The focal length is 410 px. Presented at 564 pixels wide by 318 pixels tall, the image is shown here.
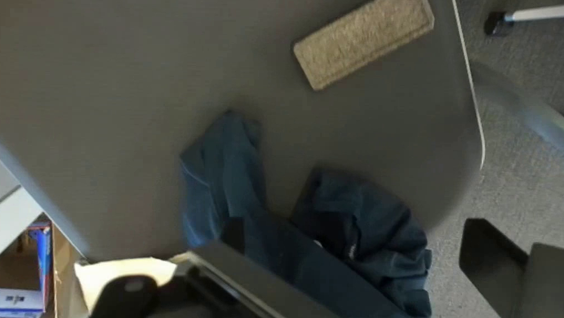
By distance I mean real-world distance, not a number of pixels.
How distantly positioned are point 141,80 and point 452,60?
293 mm

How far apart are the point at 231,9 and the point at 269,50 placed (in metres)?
0.05

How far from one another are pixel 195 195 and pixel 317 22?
8.46 inches

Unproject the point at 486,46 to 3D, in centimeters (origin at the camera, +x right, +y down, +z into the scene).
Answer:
(49.1, -26.9, 99.6)

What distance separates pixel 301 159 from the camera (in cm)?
42.6

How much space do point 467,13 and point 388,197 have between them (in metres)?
0.74

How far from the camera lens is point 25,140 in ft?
1.35

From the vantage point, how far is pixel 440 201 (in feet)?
1.45

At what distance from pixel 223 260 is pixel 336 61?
0.970 ft

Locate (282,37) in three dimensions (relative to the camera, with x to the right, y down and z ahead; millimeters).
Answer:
(0, -112, 382)

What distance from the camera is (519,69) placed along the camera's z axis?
1018mm

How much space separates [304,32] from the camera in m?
0.38

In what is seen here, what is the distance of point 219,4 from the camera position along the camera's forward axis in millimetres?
376

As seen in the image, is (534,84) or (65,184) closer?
(65,184)

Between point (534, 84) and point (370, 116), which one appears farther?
point (534, 84)

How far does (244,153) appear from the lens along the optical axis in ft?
1.35

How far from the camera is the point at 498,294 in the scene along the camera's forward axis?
0.447ft

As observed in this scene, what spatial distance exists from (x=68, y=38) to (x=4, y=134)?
0.397 feet

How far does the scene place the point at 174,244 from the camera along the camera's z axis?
46.3 cm

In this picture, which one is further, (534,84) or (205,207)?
(534,84)

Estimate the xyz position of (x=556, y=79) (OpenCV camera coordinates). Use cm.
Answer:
(68.4, -19.9, 103.2)
